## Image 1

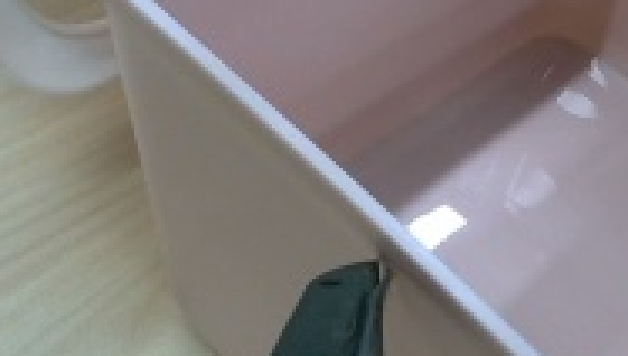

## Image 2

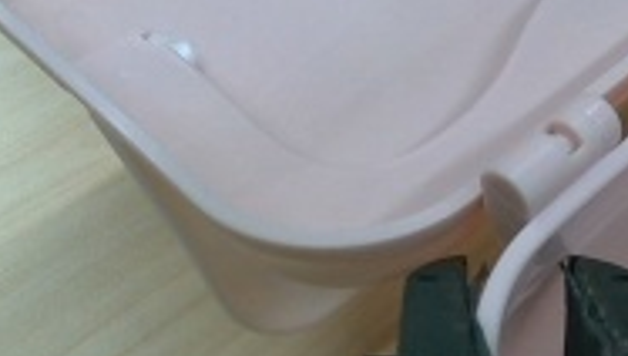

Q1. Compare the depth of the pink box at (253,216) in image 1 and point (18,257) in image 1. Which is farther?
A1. point (18,257) in image 1

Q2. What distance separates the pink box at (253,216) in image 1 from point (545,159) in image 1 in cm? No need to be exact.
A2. 16

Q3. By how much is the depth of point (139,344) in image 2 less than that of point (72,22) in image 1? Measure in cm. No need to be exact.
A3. 7

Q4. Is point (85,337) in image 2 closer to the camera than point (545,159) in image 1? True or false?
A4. True

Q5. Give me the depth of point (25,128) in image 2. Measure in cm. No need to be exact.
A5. 28

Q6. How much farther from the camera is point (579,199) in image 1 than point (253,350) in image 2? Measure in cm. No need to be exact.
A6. 4

